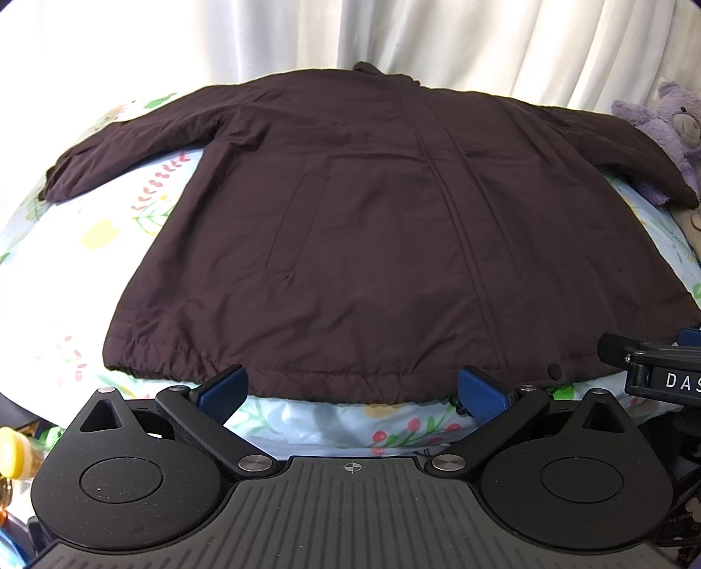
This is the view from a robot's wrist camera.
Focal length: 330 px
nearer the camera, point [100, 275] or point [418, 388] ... Point [418, 388]
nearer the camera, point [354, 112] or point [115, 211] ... Point [115, 211]
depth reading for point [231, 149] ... 35.7 cm
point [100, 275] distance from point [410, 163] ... 38.3 cm
